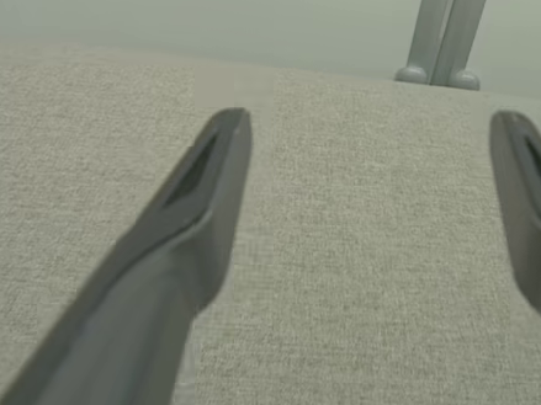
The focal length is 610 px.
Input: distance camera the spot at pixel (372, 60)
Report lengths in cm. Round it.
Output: Approximately 73 cm
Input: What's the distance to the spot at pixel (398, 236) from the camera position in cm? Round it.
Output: Approximately 28 cm
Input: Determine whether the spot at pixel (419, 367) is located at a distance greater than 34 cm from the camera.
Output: No
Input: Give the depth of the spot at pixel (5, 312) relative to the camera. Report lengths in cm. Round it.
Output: Approximately 24 cm
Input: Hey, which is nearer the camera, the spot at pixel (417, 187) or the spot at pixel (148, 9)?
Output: The spot at pixel (417, 187)
